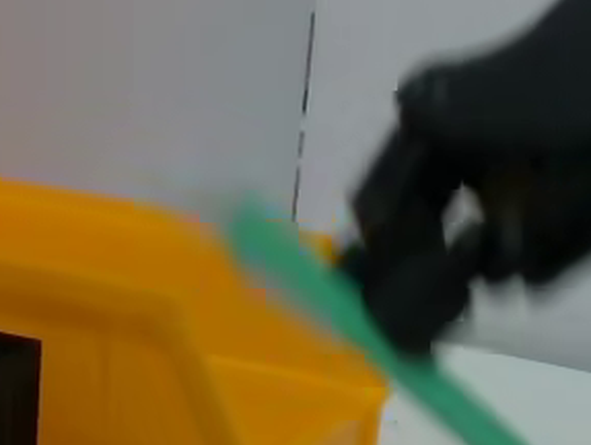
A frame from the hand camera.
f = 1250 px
Operator: Determine whether the point at (x=381, y=71) or the point at (x=163, y=217) is closer to the camera. Use a full sentence.
Robot: Comparing how far the point at (x=381, y=71) and the point at (x=163, y=217) are from the camera, the nearer is the point at (x=163, y=217).
Operator: Determine whether the point at (x=396, y=417) or the point at (x=9, y=250) is closer to the camera. Use a full sentence.
Robot: Comparing how far the point at (x=396, y=417) and the point at (x=9, y=250) are from the camera, the nearer is the point at (x=9, y=250).
Operator: Determine whether the point at (x=64, y=408) or the point at (x=276, y=196) is closer to the camera. Use a full sentence.
Robot: Comparing how far the point at (x=64, y=408) and the point at (x=276, y=196) are from the camera, the nearer is the point at (x=64, y=408).
Operator: In this image, is the point at (x=272, y=431) over 92 centimeters away from the camera?
Robot: No.
Operator: Distance between the point at (x=64, y=408) and the point at (x=396, y=417) please
Use a full sentence.
Robot: distance from the point at (x=64, y=408) to the point at (x=396, y=417) is roughly 29.2 centimeters
